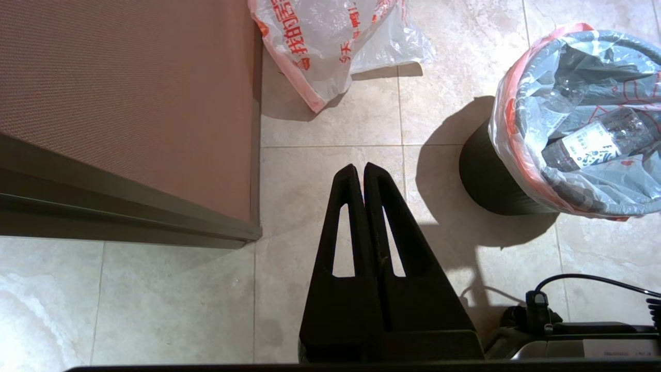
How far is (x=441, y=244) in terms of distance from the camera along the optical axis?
27.14 inches

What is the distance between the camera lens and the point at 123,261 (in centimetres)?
68.3

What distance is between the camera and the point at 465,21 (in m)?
0.821

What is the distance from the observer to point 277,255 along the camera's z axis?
68.4 centimetres

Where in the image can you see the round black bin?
[490,181]

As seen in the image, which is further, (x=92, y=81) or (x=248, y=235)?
(x=248, y=235)

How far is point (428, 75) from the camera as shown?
78.9cm

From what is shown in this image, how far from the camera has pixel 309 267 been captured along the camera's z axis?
0.680m

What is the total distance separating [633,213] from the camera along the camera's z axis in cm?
40.1

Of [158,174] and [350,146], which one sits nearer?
[158,174]

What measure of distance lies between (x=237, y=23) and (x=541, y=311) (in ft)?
1.980

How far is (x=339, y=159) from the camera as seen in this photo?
28.96 inches

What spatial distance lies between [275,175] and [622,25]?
84.1 cm

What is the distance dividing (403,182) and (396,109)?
17.0cm

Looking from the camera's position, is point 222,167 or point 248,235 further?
point 248,235

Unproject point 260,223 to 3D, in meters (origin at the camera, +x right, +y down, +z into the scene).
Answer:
(-0.142, 0.074, 0.696)

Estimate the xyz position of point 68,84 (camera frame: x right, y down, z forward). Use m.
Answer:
(-0.132, -0.052, 0.172)

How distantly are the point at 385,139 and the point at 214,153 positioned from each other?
1.405 feet
